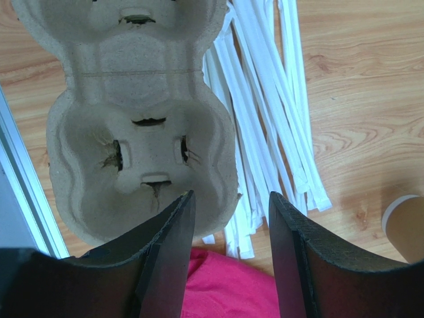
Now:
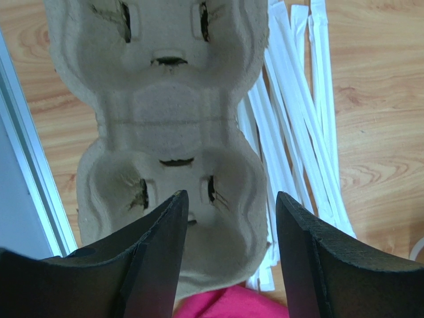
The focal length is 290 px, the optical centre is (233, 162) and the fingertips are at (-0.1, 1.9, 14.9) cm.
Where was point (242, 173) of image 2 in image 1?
[211, 124]
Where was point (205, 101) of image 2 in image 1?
[171, 53]
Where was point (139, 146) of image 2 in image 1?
[108, 97]
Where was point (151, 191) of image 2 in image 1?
[125, 152]
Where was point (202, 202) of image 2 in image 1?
[175, 162]
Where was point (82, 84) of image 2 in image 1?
[46, 33]
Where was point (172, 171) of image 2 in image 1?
[144, 131]
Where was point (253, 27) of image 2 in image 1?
out of view
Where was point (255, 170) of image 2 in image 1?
[222, 120]
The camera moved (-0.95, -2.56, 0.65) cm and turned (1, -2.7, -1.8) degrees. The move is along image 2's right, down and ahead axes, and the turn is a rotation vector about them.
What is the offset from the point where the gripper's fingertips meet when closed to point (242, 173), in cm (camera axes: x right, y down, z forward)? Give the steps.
Match in image 1: (211, 124)
Lens distortion: small
With the camera's turn undone = (211, 124) rotated by (-1, 2.7, 1.8) degrees = (226, 129)
Shift in y = 129 - 173 = -44 px
Pixels from centre = 129 - 162 = -33 px
Depth = (focal length × move down - pixels from centre × move ahead) / shift = (290 × (-2.56) - (-33) × 0.65) / (-44) = (-742.4 - (-21.45)) / (-44) = -720.95 / (-44) = 16.4 cm
Right of the camera = (x - centre x) × depth / focal length = (242 - 233) × 16.4 / 290 = 0.5 cm
Down from the camera = (y - centre y) × depth / focal length = (173 - 162) × 16.4 / 290 = 0.6 cm
From the fingertips = (right, down, depth) - fingertips = (0.5, 0.6, 16.4) - (-0.1, 1.9, 14.9) = (0.6, -1.3, 1.5) cm
Between the fingers? no
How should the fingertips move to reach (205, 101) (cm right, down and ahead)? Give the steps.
Match in image 1: (171, 53)
Lens distortion: small
With the camera's turn undone = (171, 53) rotated by (-1, 2.7, 1.8) degrees = (189, 58)
Shift in y = 58 - 101 = -43 px
Pixels from centre = 58 - 162 = -104 px
Depth = (focal length × move down - pixels from centre × move ahead) / shift = (290 × (-2.56) - (-104) × 0.65) / (-43) = (-742.4 - (-67.6)) / (-43) = -674.8 / (-43) = 15.7 cm
Right of the camera = (x - centre x) × depth / focal length = (205 - 233) × 15.7 / 290 = -1.5 cm
Down from the camera = (y - centre y) × depth / focal length = (101 - 162) × 15.7 / 290 = -3.3 cm
From the fingertips = (right, down, depth) - fingertips = (-1.5, -3.3, 15.7) - (-0.1, 1.9, 14.9) = (-1.4, -5.2, 0.8) cm
Between the fingers? no
